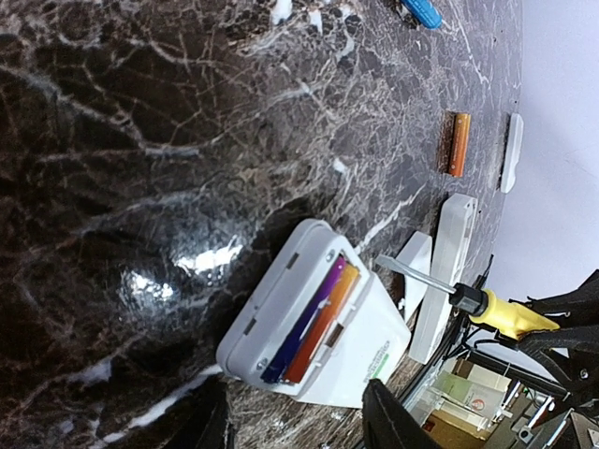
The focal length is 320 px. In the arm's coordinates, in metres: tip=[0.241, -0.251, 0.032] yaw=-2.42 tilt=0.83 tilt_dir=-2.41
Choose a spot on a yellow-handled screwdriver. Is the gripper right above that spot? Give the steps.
Yellow-handled screwdriver: at (515, 320)
Spot straight below the gripper: (290, 389)
Offset right in the image ≈ 0.115 m
Offset up in the image ≈ -0.021 m, ignoring height (the point only appears above the landing spot because of the viewpoint)
Image right, in the arm's axes = (cos(yaw), sin(yaw)) = (cos(-2.42), sin(-2.42)) = (-0.751, -0.661)
Image up, in the arm's axes = (-sin(yaw), cos(yaw)) = (0.661, -0.751)
Move = offset right × image right + offset up × image up = 0.115 × (-0.751, -0.661) + (-0.021) × (0.661, -0.751) = (-0.100, -0.060) m
Goal = tip + move = (0.241, -0.251) + (-0.100, -0.060) = (0.141, -0.311) m
Length of the move = √((-0.100)² + (-0.060)²) = 0.117 m
Lined up (within 0.02 m)? 0.117 ≥ 0.02, so no
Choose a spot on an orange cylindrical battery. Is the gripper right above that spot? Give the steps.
Orange cylindrical battery: at (462, 119)
Spot straight below the gripper: (290, 389)
Offset right in the image ≈ 0.172 m
Offset up in the image ≈ 0.074 m
Image right, in the arm's axes = (cos(yaw), sin(yaw)) = (cos(-2.42), sin(-2.42)) = (-0.751, -0.661)
Image up, in the arm's axes = (-sin(yaw), cos(yaw)) = (0.661, -0.751)
Move = offset right × image right + offset up × image up = 0.172 × (-0.751, -0.661) + 0.074 × (0.661, -0.751) = (-0.080, -0.169) m
Goal = tip + move = (0.241, -0.251) + (-0.080, -0.169) = (0.161, -0.420) m
Length of the move = √((-0.080)² + (-0.169)²) = 0.187 m
Lined up (within 0.02 m)? 0.187 ≥ 0.02, so no
